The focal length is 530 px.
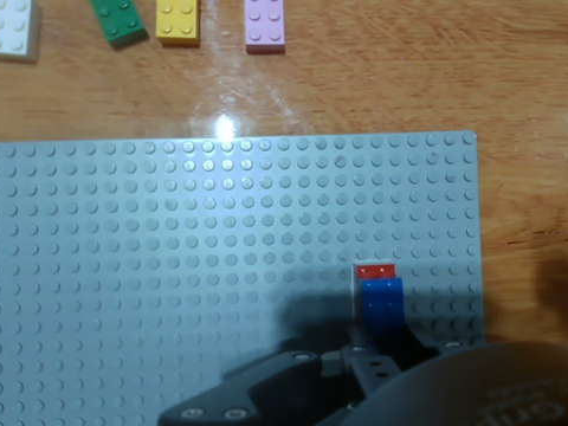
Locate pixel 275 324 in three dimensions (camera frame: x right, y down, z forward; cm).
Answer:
(-0.4, 4.7, 22.6)

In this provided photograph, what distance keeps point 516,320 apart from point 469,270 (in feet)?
0.103

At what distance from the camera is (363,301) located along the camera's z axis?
194 millimetres

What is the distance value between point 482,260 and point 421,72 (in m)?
0.086

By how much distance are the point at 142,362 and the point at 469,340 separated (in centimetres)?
13.9

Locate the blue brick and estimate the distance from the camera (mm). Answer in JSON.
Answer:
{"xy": [382, 305], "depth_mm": 192}

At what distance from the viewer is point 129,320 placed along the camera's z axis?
22.3 cm

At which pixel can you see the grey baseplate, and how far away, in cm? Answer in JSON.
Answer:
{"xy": [147, 260], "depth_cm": 22.4}

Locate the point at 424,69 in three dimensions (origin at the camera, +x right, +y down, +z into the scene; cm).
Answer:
(6.1, -6.3, 23.3)

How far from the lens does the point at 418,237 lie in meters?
0.229

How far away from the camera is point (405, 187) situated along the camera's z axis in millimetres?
230

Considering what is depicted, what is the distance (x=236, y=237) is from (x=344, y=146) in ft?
0.199

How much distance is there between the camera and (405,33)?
0.765 ft

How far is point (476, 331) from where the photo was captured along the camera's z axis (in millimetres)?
230

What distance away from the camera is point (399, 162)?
0.230 meters

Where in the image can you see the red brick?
[378, 272]

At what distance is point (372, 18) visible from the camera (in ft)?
0.763
